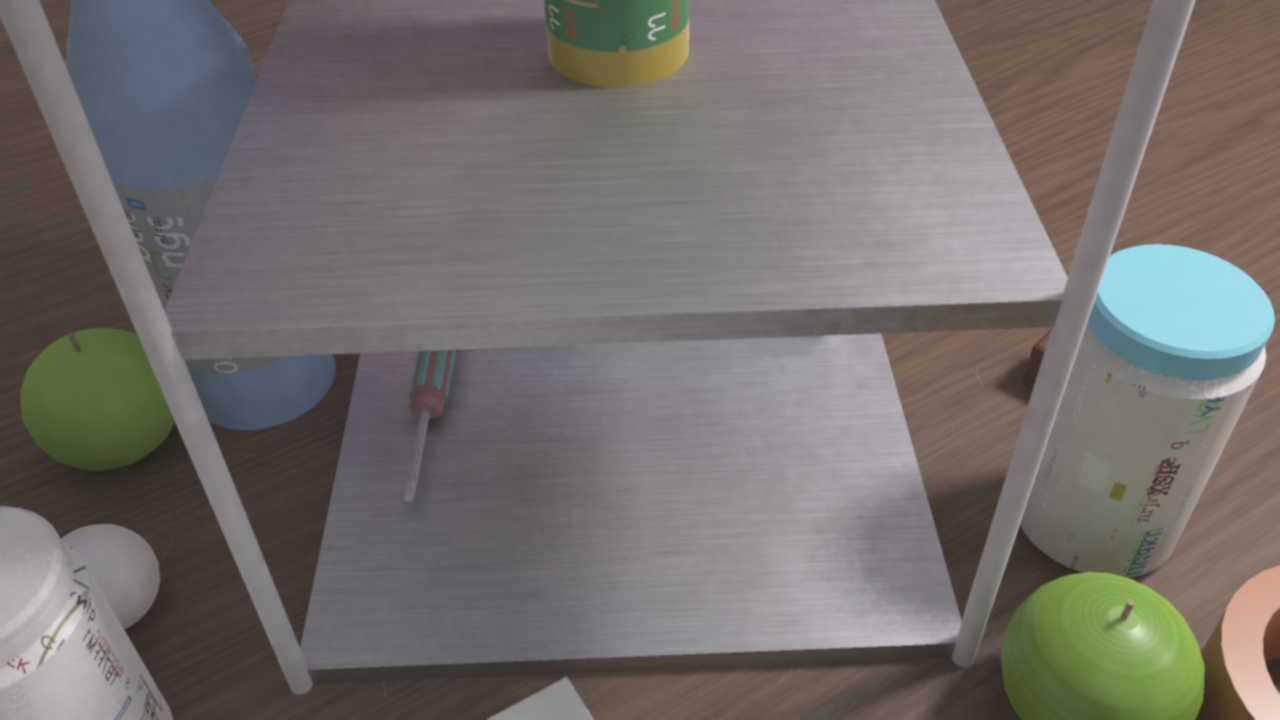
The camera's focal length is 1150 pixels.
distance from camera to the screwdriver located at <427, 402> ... 566 mm
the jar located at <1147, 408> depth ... 439 mm
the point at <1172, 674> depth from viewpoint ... 412 mm
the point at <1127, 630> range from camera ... 418 mm
